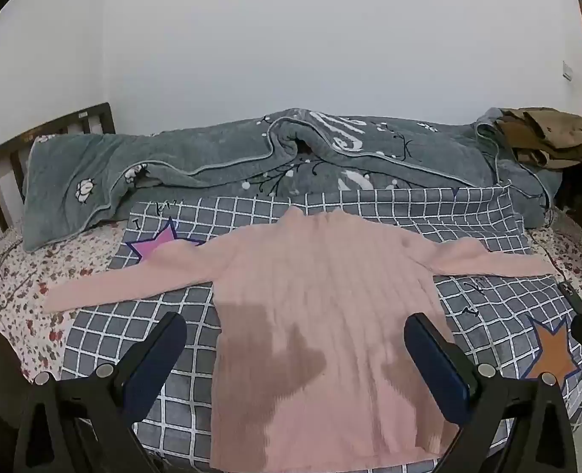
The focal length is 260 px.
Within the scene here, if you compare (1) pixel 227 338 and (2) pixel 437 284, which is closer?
(1) pixel 227 338

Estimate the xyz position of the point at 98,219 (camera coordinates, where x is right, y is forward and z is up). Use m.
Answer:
(-0.530, 0.575, 0.050)

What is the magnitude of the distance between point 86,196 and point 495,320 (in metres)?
0.967

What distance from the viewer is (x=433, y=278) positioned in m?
0.423

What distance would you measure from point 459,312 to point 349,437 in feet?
0.848

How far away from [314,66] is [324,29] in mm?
156

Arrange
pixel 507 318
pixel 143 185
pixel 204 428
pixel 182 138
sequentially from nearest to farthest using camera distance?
1. pixel 204 428
2. pixel 507 318
3. pixel 143 185
4. pixel 182 138

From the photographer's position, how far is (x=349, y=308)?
0.364 metres

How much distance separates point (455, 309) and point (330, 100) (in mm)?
827

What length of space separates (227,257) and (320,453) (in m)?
0.354

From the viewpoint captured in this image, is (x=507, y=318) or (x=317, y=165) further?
(x=317, y=165)

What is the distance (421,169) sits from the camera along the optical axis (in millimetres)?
604

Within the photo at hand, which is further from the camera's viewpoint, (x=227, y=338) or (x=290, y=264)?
(x=290, y=264)

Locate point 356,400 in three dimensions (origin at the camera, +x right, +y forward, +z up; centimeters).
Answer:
(7.6, 25.5, -19.2)

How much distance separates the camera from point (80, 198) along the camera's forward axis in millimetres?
552

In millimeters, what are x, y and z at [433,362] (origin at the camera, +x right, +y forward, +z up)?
(53, 79, -47)

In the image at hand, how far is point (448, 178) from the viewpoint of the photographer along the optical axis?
1.928 ft

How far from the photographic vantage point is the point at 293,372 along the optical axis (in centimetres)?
28.9

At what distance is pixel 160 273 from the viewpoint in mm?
426

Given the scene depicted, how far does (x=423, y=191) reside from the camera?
0.579 metres

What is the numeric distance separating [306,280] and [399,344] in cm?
18.0

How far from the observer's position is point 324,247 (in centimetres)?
49.4

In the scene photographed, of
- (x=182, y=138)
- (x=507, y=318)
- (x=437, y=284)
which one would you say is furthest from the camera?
(x=182, y=138)
